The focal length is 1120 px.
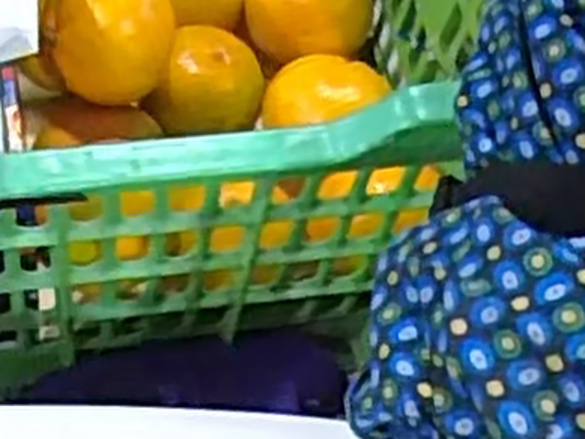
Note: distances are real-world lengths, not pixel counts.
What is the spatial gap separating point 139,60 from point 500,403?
29.9 cm

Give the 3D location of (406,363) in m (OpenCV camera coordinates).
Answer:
(0.026, 0.033, 0.266)

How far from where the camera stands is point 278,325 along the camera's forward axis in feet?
1.752

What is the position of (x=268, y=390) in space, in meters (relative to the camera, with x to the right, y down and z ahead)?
(-0.012, 0.081, 0.544)

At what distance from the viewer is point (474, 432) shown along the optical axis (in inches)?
10.03

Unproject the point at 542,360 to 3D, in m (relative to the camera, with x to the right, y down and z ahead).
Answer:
(0.051, 0.029, 0.244)

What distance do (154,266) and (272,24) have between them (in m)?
0.174

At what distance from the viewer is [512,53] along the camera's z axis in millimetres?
298

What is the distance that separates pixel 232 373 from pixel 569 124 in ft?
0.957

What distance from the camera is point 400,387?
10.40 inches

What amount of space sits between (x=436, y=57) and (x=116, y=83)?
14.8 centimetres

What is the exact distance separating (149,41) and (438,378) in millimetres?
278

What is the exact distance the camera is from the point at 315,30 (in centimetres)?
56.4

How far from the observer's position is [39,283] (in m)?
0.443

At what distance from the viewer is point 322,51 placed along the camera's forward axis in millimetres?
569

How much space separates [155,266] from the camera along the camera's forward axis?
1.466 feet

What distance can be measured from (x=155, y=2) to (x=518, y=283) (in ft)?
0.950

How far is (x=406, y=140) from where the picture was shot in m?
0.364
